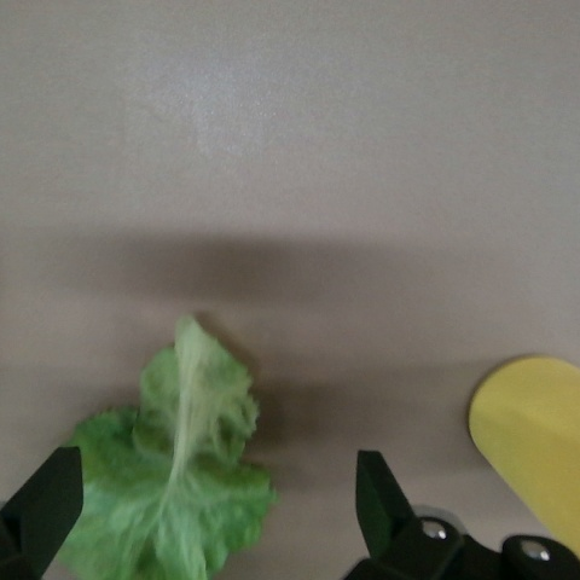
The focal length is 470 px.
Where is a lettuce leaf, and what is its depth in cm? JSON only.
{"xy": [174, 502], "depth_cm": 23.3}
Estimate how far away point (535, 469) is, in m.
0.188
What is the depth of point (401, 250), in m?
0.223
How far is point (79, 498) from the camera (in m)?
0.148
